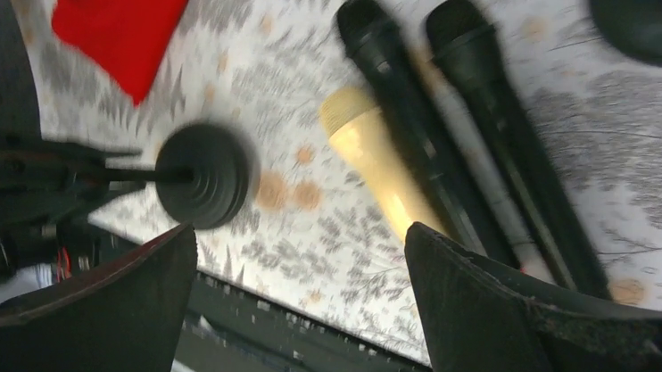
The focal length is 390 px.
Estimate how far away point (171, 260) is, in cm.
11.9
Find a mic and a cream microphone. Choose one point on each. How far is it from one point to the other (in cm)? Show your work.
Mic: at (368, 28), depth ≈ 27.7 cm
Cream microphone: at (352, 122), depth ≈ 28.9 cm
Offset across the image ≈ 6.7 cm
Depth offset = 28.9 − 27.7 = 1.2 cm
Total distance = √(offset across the image² + depth offset²) = √(6.7² + 1.2²) = 6.8 cm
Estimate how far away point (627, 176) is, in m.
0.253
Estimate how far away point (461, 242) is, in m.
0.279
